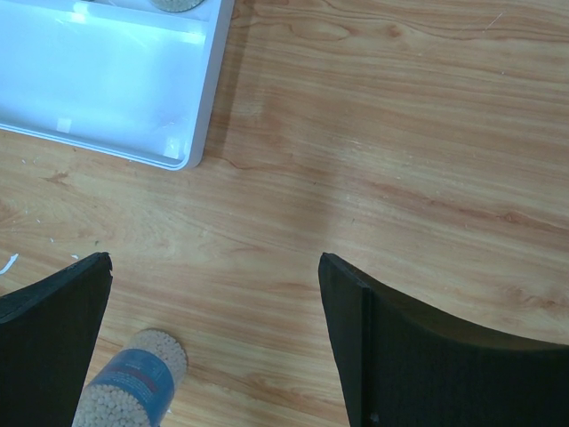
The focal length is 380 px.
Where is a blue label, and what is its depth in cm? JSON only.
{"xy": [136, 371], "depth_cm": 27.0}
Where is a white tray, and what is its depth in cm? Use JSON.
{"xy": [86, 75], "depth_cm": 31.6}
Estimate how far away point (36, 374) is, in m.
0.093
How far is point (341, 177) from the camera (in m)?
0.294
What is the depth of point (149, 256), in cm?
33.0
